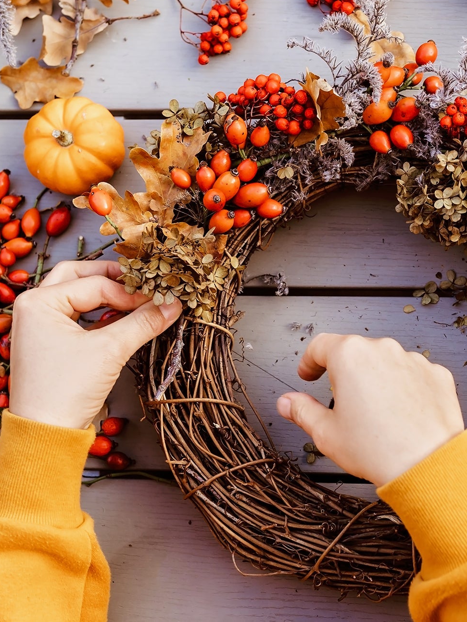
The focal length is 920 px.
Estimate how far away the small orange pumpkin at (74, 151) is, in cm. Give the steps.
Edge pixels: (24, 151), (125, 151)
Physical size ≈ 8.3 cm
Size in the image = 125 - 24 = 101 px
Distance = focal length · physical size / size in the image = 920 · 8.3 / 101 = 75.6 cm
